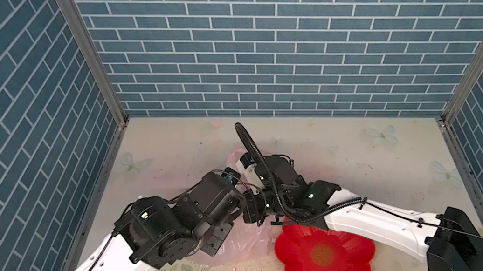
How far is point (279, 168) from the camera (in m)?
0.630
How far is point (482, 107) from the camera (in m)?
1.088
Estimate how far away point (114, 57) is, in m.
1.072
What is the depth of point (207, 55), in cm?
107.0
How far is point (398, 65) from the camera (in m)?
1.111
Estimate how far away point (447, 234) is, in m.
0.527
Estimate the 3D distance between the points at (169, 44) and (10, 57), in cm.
41.2
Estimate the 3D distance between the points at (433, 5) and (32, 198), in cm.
113.7
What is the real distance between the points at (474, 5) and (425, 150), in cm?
46.0
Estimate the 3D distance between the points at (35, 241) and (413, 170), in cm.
106.7
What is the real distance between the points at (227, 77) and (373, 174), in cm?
57.0
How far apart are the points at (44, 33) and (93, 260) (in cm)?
70.4
